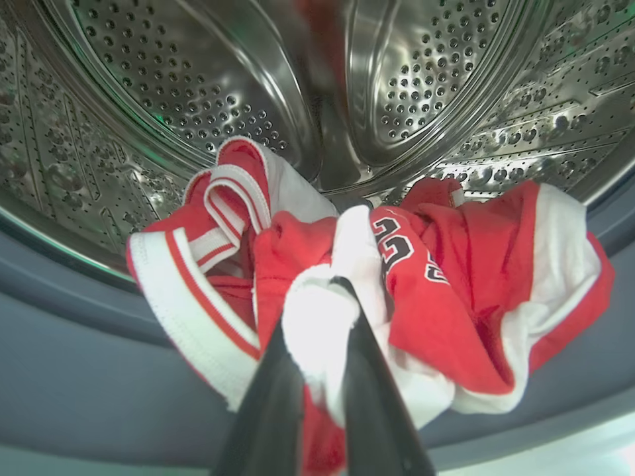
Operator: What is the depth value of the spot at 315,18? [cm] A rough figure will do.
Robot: approximately 31cm
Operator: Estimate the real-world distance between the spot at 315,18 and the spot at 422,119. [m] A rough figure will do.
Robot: approximately 0.15m
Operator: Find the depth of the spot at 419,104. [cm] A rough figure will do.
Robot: approximately 35cm
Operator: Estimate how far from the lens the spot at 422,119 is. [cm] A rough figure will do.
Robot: approximately 36cm
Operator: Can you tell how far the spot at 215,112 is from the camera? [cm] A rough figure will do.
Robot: approximately 36cm
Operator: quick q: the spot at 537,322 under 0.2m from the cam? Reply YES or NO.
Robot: YES
